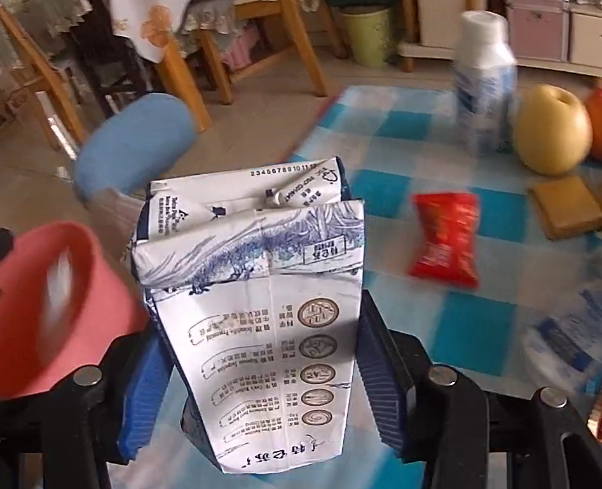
the flattened white-and-blue milk carton near (266,296) camera distance (mm):
97
closer one (the bucket near (18,315), the apple near (552,131)):
apple
3D distance between the spot at pixel (501,298) and the bucket near (18,315) (mm):
475
distance from the flattened white-and-blue milk carton near (266,296) to the apple near (552,131) (mm):
300
range to the white bottle near (485,99) (mm):
300
the red snack wrapper near (447,245) distance to camera (mm):
268
the spot at pixel (42,210) depth (from camera) (mm):
1393
range offset the spot at pixel (153,48) behind the spot at pixel (331,330) (mm):
1007
